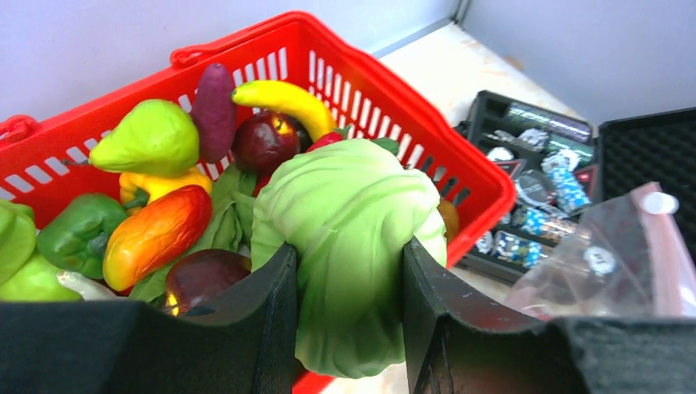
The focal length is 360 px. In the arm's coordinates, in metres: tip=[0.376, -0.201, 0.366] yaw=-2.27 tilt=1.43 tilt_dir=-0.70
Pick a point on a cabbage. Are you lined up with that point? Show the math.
Cabbage: at (345, 197)
Where the gripper would land if it went straight down: (353, 243)
Offset right in the image ≈ -0.005 m
Offset up in the image ≈ 0.003 m
Image right, in the arm's axes = (cos(yaw), sin(yaw)) = (cos(-2.27), sin(-2.27)) = (-0.644, -0.765)
Image up, in the arm's axes = (-sin(yaw), cos(yaw)) = (0.765, -0.644)
Move = offset right × image right + offset up × image up = -0.005 × (-0.644, -0.765) + 0.003 × (0.765, -0.644) = (0.006, 0.002) m
Target = tip + move = (0.376, -0.201) + (0.006, 0.002) = (0.382, -0.199) m
Distance to move = √(0.006² + 0.002²) = 0.006 m
Lined up (within 0.02 m)? 0.006 < 0.02, so yes
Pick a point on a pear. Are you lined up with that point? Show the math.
Pear: at (152, 135)
Where the gripper would land if it went straight down: (353, 243)
Offset right in the image ≈ -0.171 m
Offset up in the image ≈ 0.145 m
Image right, in the arm's axes = (cos(yaw), sin(yaw)) = (cos(-2.27), sin(-2.27)) = (-0.644, -0.765)
Image up, in the arm's axes = (-sin(yaw), cos(yaw)) = (0.765, -0.644)
Move = offset right × image right + offset up × image up = -0.171 × (-0.644, -0.765) + 0.145 × (0.765, -0.644) = (0.221, 0.037) m
Target = tip + move = (0.376, -0.201) + (0.221, 0.037) = (0.597, -0.164) m
Distance to move = √(0.221² + 0.037²) = 0.224 m
Lined up (within 0.02 m)? 0.224 ≥ 0.02, so no
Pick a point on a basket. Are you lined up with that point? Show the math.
Basket: at (373, 78)
Where the gripper would land if it went straight down: (353, 243)
Offset right in the image ≈ 0.025 m
Offset up in the image ≈ 0.236 m
Image right, in the arm's axes = (cos(yaw), sin(yaw)) = (cos(-2.27), sin(-2.27)) = (-0.644, -0.765)
Image up, in the arm's axes = (-sin(yaw), cos(yaw)) = (0.765, -0.644)
Move = offset right × image right + offset up × image up = 0.025 × (-0.644, -0.765) + 0.236 × (0.765, -0.644) = (0.164, -0.171) m
Target = tip + move = (0.376, -0.201) + (0.164, -0.171) = (0.540, -0.372) m
Distance to move = √(0.164² + (-0.171)²) = 0.237 m
Lined up (within 0.02 m)? 0.237 ≥ 0.02, so no
